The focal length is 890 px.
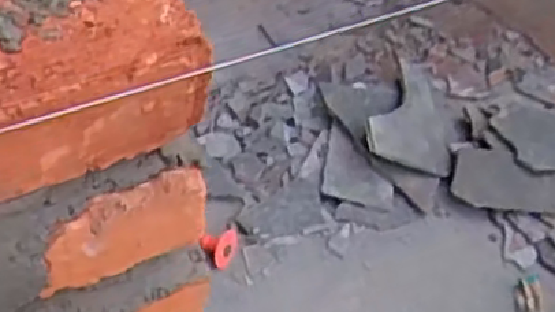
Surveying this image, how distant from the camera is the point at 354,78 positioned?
7.174ft

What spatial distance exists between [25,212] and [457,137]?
1.752 m

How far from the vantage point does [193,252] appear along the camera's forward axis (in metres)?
0.429

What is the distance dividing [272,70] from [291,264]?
581 millimetres

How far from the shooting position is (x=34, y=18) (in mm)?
321

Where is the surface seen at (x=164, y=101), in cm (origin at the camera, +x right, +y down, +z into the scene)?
(-4.3, -2.1, 33.5)

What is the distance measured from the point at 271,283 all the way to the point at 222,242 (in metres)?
0.127

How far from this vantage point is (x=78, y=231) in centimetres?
35.5

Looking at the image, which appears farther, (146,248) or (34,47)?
(146,248)

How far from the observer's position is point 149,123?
1.106ft

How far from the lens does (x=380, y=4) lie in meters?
2.433

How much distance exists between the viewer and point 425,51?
92.22 inches

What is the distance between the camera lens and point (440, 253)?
6.173 ft

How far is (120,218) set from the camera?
0.364 metres

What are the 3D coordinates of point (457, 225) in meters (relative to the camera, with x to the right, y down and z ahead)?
(0.372, 0.144, 1.931)

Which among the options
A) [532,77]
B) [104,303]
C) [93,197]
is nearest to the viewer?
[93,197]

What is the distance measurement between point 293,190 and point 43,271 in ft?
5.134

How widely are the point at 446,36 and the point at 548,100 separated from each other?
30.8 cm

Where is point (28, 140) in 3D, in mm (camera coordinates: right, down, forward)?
(-89, -6, 308)

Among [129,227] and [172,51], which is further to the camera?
[129,227]

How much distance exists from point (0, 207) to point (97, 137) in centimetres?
4.5

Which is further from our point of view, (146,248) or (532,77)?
(532,77)

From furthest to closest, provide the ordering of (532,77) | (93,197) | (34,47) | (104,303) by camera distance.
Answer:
(532,77) > (104,303) > (93,197) > (34,47)
